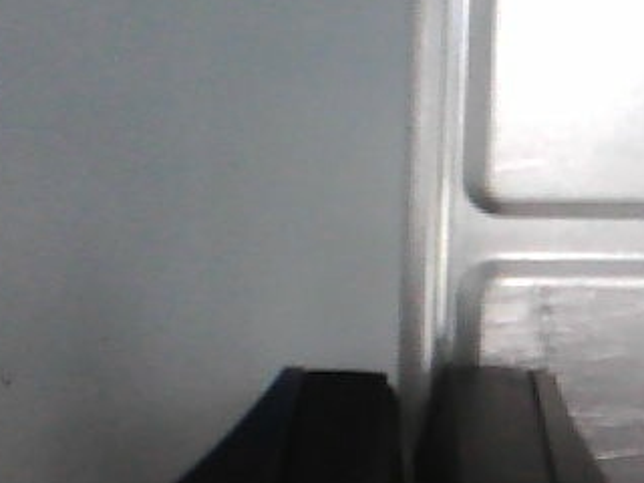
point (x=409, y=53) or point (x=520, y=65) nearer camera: point (x=520, y=65)
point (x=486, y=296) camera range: 4.8 inches
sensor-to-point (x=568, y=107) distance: 4.7 inches
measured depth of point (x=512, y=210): 4.7 inches
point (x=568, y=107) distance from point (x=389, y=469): 2.0 inches
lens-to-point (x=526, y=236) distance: 4.8 inches
